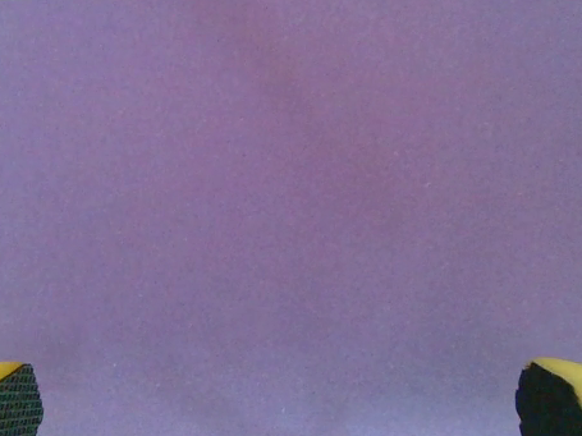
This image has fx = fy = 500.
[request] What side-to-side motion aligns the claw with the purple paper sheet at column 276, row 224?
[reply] right: 2mm
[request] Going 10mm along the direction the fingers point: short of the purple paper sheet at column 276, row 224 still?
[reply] yes
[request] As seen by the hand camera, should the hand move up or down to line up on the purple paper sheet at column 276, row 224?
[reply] up
